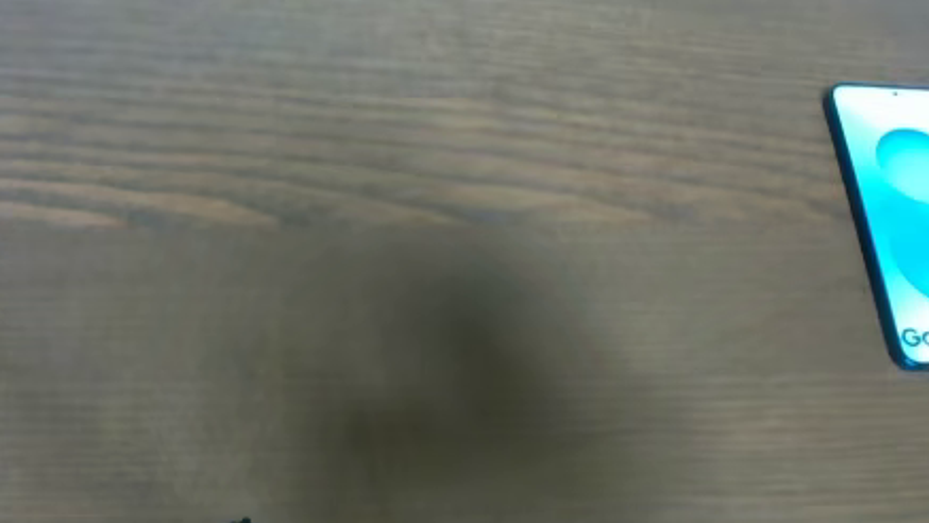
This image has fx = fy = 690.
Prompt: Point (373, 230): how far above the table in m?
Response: 0.000

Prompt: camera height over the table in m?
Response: 0.255

